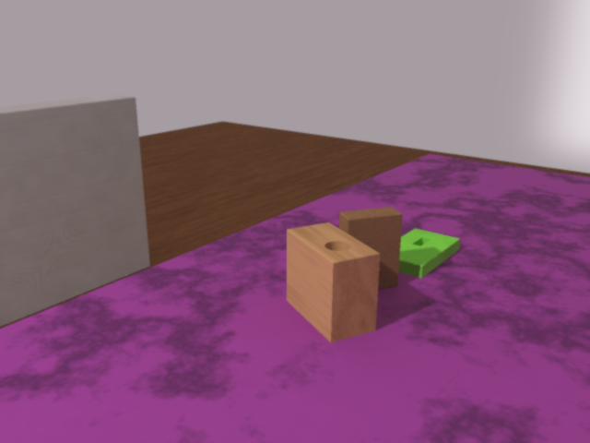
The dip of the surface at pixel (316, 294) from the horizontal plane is 90°.
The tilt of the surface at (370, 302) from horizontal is 90°.
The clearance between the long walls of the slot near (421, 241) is 0.8 cm.
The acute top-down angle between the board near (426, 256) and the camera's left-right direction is 53°.
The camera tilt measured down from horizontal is 19°.
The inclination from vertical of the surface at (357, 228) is 0°.
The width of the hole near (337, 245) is 1.6 cm.
